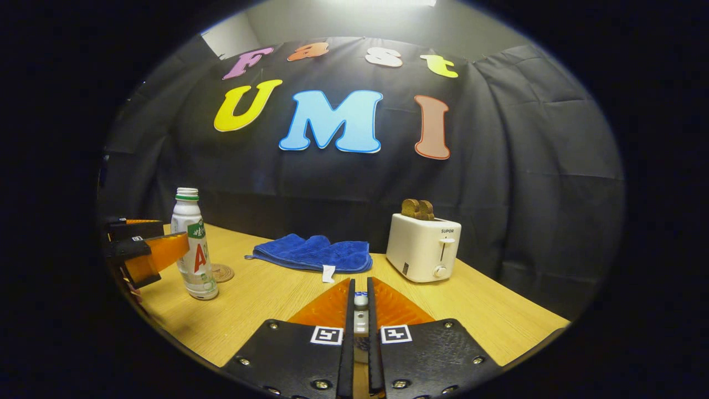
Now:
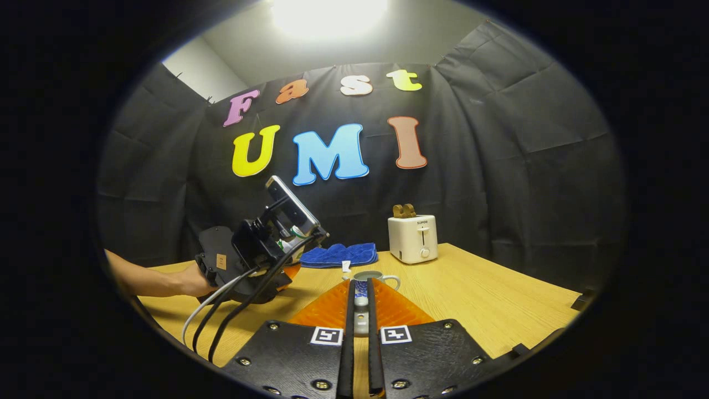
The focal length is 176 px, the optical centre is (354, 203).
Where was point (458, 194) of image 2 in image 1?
[477, 200]
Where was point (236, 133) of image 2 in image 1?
[232, 86]
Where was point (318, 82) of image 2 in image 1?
[341, 47]
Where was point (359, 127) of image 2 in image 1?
[378, 96]
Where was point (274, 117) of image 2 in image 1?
[279, 73]
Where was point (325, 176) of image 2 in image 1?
[322, 144]
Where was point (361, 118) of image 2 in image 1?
[383, 88]
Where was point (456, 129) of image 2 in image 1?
[488, 128]
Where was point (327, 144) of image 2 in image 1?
[333, 107]
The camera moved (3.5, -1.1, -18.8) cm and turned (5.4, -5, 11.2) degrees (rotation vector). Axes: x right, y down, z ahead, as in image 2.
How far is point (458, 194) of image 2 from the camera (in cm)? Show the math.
In image 1: (477, 200)
Lens distortion: too large to triangulate
Depth by eye ~ 70.8 cm
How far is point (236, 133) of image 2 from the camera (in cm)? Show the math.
In image 1: (232, 86)
Lens distortion: too large to triangulate
Depth by eye ~ 82.2 cm
